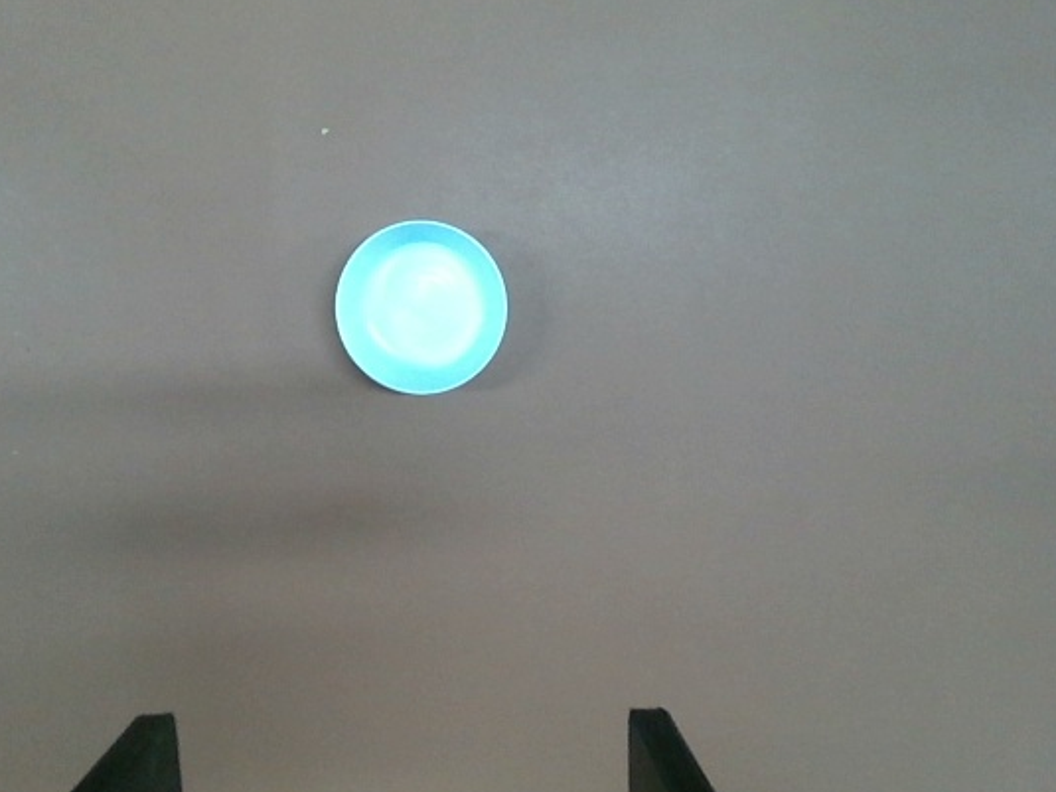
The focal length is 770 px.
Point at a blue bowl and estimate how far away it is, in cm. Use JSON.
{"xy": [421, 307], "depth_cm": 56.1}
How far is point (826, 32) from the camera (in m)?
0.53
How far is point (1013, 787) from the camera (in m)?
0.66
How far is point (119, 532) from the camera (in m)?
0.60
